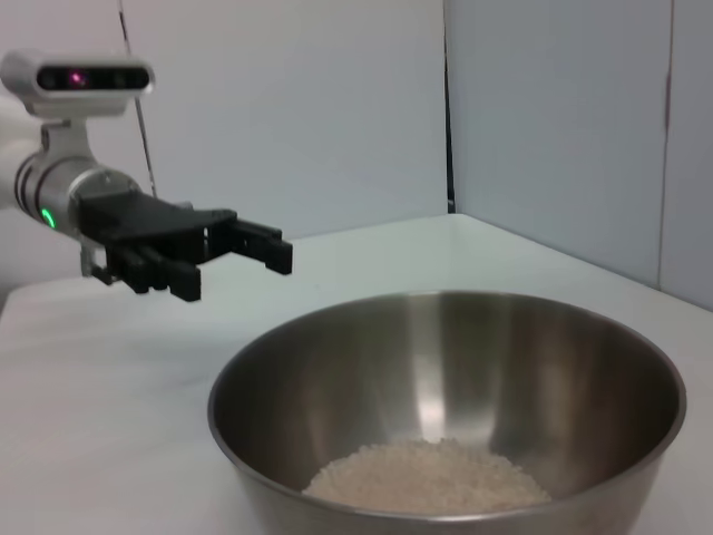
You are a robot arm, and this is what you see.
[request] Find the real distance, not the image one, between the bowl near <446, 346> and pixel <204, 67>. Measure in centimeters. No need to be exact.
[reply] roughly 55 centimeters
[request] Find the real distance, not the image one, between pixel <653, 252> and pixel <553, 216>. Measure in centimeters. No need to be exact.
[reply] roughly 15 centimeters
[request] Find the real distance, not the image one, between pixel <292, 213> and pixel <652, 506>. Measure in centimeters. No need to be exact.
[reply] roughly 64 centimeters
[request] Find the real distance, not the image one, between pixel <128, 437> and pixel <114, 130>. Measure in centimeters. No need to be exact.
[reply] roughly 46 centimeters
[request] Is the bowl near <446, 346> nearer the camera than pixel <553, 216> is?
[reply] Yes.
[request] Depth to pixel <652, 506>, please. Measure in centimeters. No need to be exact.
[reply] About 36 centimeters.
